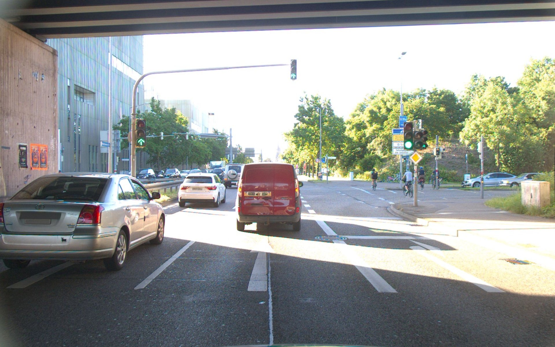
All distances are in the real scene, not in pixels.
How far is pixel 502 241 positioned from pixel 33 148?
463 inches

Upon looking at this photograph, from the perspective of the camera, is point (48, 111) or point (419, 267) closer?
point (419, 267)

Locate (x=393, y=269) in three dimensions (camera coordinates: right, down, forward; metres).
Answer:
(1.81, 1.53, 7.56)

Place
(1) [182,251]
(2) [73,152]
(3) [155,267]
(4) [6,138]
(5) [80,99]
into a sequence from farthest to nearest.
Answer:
(5) [80,99] → (2) [73,152] → (4) [6,138] → (1) [182,251] → (3) [155,267]

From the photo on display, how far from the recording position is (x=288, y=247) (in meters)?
9.77

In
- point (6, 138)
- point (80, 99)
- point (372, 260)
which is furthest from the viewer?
point (80, 99)

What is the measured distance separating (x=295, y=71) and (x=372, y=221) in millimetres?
7889

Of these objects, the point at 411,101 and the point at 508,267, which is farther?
the point at 411,101

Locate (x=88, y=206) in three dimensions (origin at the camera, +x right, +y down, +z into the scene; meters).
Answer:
(-2.64, 0.46, 6.36)

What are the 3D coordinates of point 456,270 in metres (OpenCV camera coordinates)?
(2.81, 1.54, 7.53)

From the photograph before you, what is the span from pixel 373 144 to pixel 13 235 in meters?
73.2

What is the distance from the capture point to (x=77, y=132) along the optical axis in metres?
62.7

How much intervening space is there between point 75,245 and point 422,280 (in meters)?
4.82

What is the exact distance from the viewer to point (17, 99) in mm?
11669

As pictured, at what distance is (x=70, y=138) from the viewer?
60602 millimetres

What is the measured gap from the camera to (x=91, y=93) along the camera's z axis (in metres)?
69.2

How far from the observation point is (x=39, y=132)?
41.7 ft

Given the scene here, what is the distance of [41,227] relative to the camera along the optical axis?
5.80 meters

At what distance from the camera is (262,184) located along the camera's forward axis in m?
11.8

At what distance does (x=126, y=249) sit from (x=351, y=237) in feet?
18.8

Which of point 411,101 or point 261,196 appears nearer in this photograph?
point 261,196

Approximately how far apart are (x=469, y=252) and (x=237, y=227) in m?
5.64

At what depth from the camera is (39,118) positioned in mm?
12795
